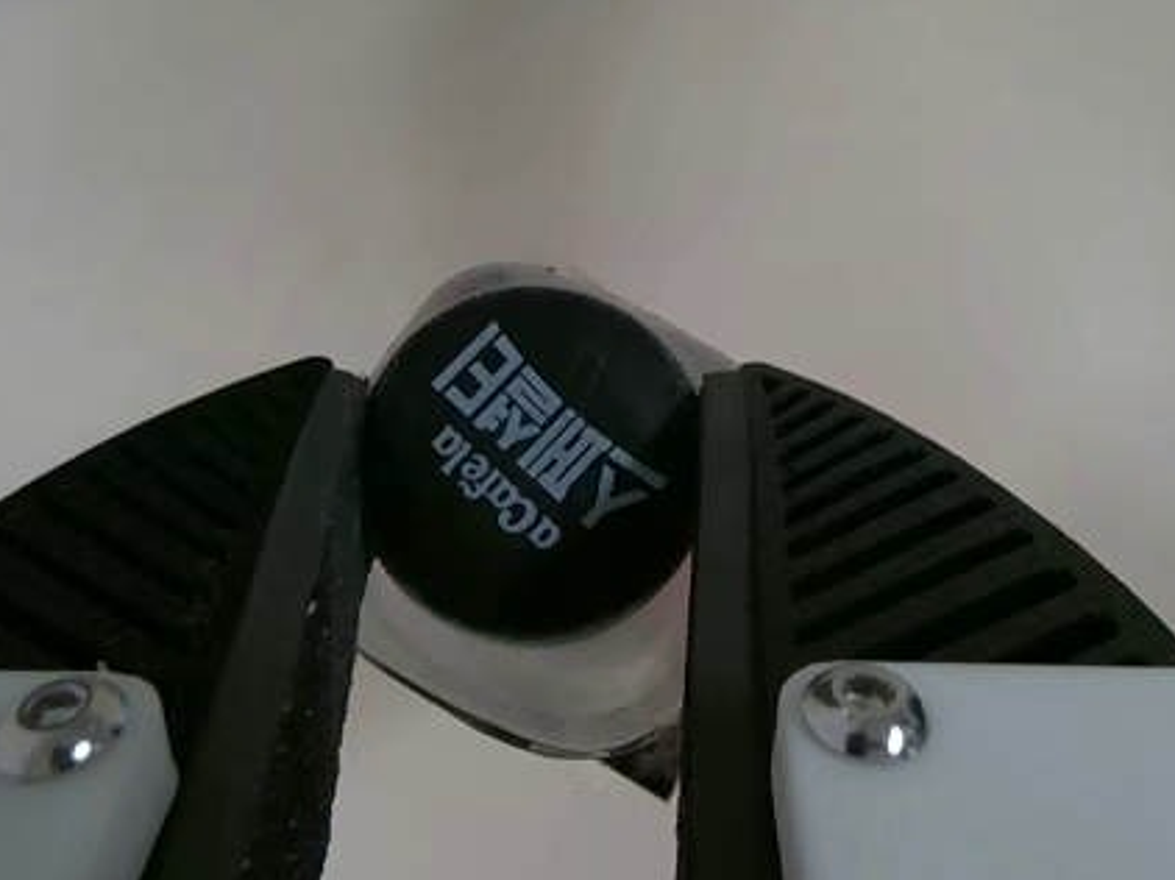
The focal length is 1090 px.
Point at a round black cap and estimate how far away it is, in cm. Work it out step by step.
Pixel: (533, 419)
Opposite edges: (529, 288), (529, 639)
Apparent size = 639 - 288 = 351 px
Actual size ~ 3.8 cm
Distance from the camera = focal length * actual size / apparent size = 1090 * 3.8 / 351 = 11.8 cm
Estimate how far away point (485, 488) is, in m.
0.116
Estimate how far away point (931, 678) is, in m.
0.070
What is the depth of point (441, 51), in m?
0.403
